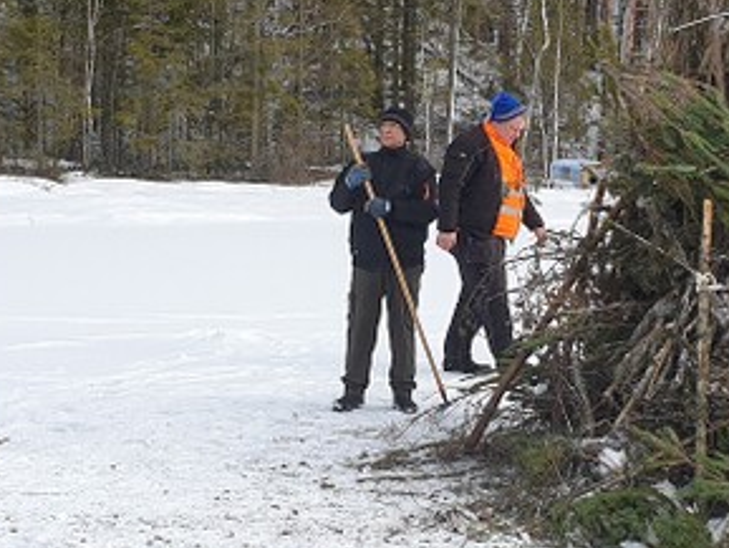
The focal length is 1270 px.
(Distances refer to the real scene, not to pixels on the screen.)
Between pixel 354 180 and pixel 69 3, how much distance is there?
24129 millimetres

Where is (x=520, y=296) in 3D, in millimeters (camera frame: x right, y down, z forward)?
(803, 116, 6537)

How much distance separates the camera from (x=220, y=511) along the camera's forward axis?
5452 millimetres

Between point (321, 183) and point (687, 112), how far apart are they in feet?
76.0

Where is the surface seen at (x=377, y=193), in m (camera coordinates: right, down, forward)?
(0.08, -0.50, 7.85)

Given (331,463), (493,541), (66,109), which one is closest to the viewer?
(493,541)

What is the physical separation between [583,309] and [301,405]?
2430 mm

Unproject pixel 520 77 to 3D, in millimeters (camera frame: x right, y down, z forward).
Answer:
(4087, -5144, 33207)

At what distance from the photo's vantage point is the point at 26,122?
28.2m

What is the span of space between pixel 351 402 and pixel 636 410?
8.43 ft

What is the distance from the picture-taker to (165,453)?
6492 millimetres

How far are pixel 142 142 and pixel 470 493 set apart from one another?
25198 mm

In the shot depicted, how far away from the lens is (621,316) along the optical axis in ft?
19.5

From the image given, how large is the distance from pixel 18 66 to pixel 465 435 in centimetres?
2308

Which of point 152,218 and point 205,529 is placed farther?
point 152,218

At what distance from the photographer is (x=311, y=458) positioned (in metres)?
6.48

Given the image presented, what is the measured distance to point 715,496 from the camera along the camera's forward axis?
496 centimetres

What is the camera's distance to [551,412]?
6105 millimetres

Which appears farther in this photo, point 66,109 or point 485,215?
point 66,109

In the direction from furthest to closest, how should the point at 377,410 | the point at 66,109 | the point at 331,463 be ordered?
the point at 66,109 → the point at 377,410 → the point at 331,463

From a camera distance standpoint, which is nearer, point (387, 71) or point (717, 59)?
point (717, 59)

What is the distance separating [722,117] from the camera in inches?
217

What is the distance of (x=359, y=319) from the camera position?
306 inches
